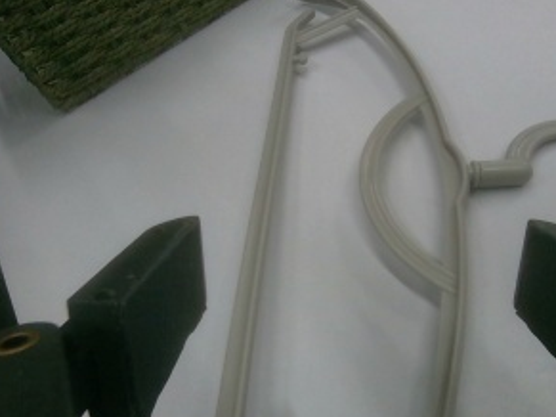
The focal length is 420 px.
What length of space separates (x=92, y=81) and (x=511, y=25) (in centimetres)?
30.1

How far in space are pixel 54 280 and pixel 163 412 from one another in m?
0.10

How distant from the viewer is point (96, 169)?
28.2 cm

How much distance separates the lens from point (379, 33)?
0.923ft

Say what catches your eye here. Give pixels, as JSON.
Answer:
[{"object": "hanger", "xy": [379, 209]}]

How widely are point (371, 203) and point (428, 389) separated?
85 mm

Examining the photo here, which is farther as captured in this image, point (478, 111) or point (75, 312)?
point (478, 111)

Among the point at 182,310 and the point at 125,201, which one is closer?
the point at 182,310

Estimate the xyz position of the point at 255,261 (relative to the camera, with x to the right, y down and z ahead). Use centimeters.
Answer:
(-1.1, 2.6, 20.6)

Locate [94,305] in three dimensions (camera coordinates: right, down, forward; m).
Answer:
(-0.028, 0.015, 0.067)

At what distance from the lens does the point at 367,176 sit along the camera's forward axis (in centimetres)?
20.5

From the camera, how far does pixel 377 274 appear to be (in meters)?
0.18

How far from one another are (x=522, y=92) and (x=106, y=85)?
29.4 cm

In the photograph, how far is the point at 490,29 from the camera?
260 millimetres

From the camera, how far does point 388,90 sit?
0.25 meters

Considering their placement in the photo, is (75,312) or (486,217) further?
(486,217)

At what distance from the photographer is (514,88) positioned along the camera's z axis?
0.22m

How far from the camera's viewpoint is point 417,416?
147 millimetres
